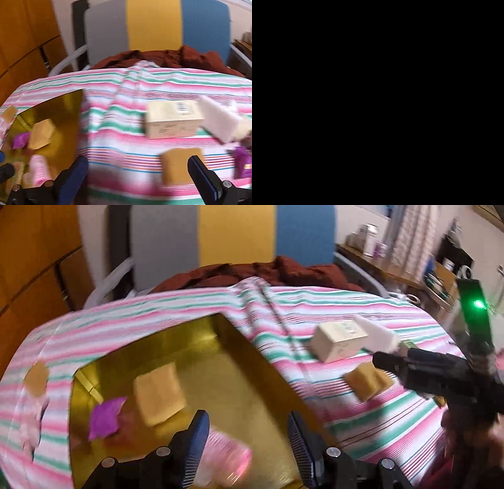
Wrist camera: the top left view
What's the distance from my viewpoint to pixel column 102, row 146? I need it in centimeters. approx. 22.4 centimetres
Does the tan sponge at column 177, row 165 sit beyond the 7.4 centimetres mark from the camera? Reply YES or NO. YES
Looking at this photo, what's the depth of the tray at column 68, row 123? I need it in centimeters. approx. 30.0 centimetres
